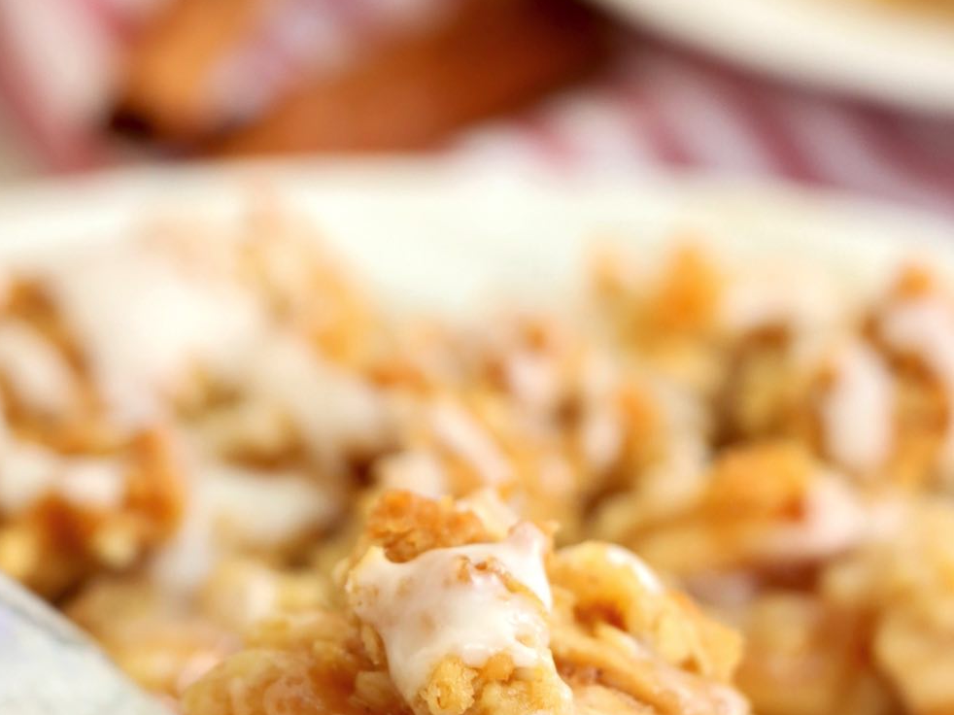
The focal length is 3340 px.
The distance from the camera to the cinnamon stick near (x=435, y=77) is 50.0 cm.
